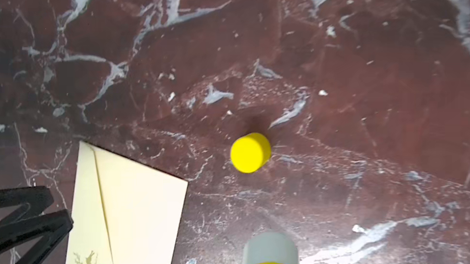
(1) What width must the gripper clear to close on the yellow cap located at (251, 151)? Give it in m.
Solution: 0.030 m
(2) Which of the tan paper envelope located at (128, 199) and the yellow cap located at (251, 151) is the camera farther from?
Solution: the tan paper envelope
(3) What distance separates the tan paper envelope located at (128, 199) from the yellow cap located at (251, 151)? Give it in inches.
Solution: 5.7 in
